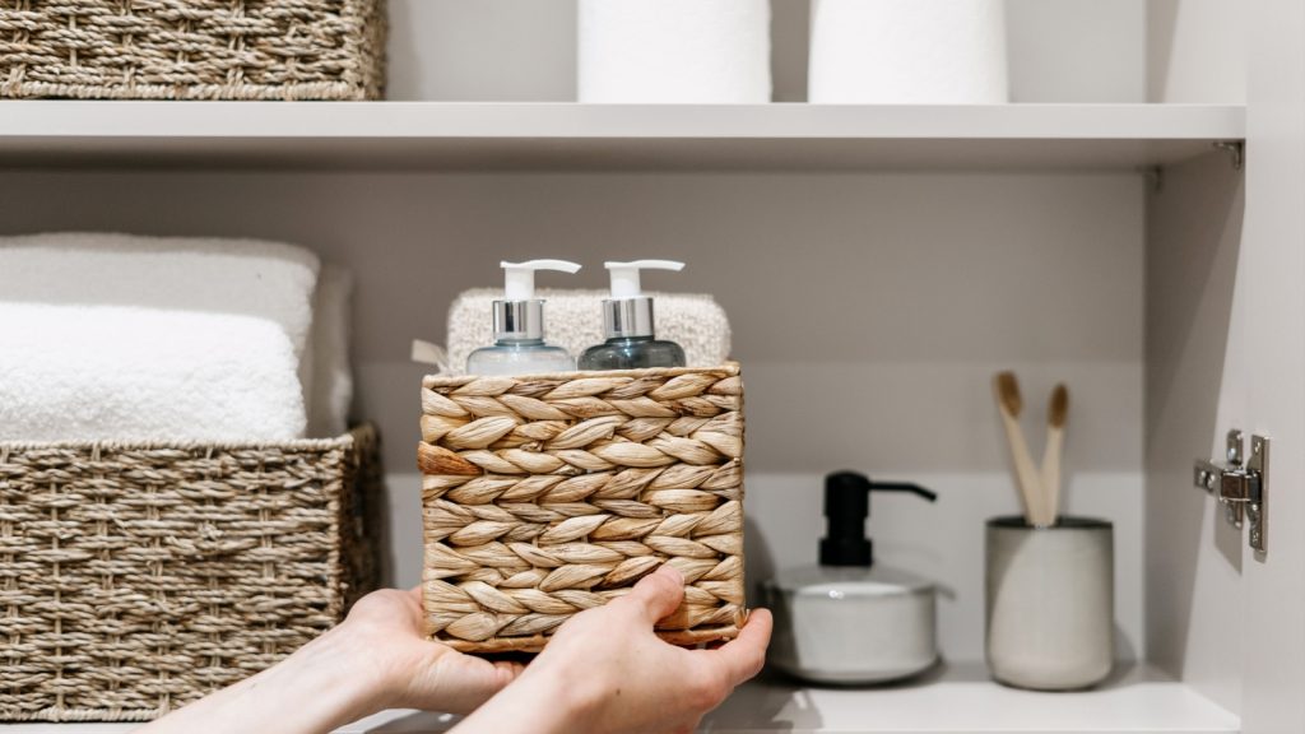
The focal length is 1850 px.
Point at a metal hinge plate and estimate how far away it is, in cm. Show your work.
Position in the image: (1240, 484)
Edge pixels: (1229, 431), (1258, 552)
Apparent size = √((1258 - 1229)² + (552 - 431)²) = 124 px
Real size ≈ 7.1 cm
Distance from the camera = focal length × real size / apparent size = 1850 × 7.1 / 124 = 105.9 cm
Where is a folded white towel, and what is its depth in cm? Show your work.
Position in the image: (586, 323)
Edge pixels: (450, 320), (727, 325)
Apparent size = √((727 - 450)² + (325 - 320)²) = 277 px
Real size ≈ 16.3 cm
Distance from the camera = focal length × real size / apparent size = 1850 × 16.3 / 277 = 108.9 cm
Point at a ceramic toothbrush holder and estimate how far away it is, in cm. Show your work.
Position in the image: (1049, 602)
Edge pixels: (1049, 526), (1050, 690)
Apparent size = √((1050 - 1049)² + (690 - 526)²) = 164 px
Real size ≈ 10.2 cm
Distance from the camera = focal length × real size / apparent size = 1850 × 10.2 / 164 = 115.1 cm
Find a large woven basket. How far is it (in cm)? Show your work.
Position in the image: (580, 501)
Edge pixels: (423, 526), (742, 469)
Apparent size = √((742 - 423)² + (526 - 469)²) = 324 px
Real size ≈ 17.3 cm
Distance from the camera = focal length × real size / apparent size = 1850 × 17.3 / 324 = 98.8 cm
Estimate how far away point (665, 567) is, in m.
0.994
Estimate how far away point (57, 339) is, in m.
1.076
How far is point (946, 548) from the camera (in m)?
1.269
